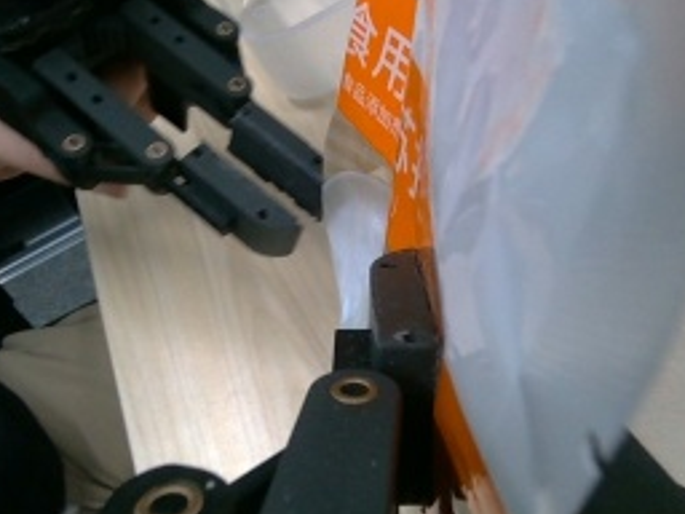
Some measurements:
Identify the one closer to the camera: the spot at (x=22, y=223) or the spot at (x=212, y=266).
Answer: the spot at (x=212, y=266)
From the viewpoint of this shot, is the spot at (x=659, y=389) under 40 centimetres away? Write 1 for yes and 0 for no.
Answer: 1
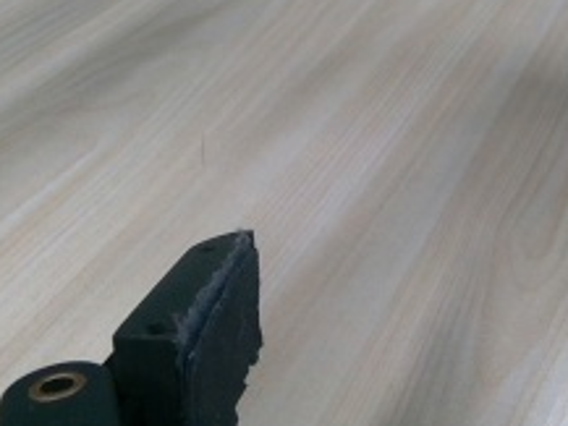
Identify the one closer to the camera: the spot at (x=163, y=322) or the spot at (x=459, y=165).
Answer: the spot at (x=163, y=322)
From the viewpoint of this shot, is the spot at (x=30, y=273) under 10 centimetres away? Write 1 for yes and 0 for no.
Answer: 0
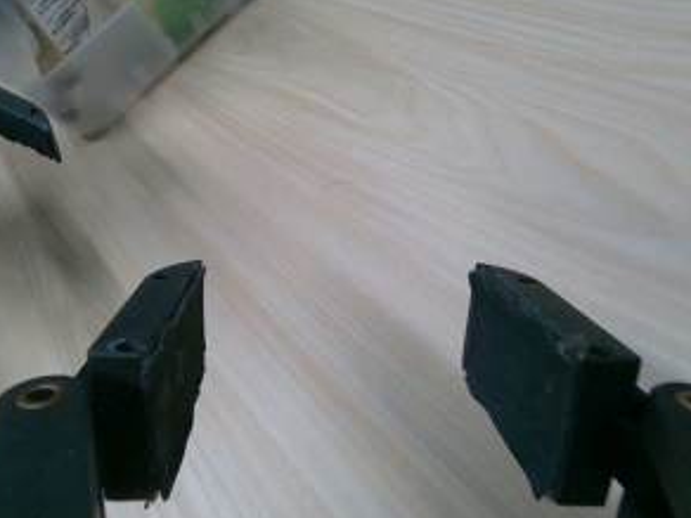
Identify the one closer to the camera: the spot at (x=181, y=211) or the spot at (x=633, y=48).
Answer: the spot at (x=633, y=48)
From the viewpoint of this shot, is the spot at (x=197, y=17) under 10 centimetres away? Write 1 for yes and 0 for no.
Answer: 0
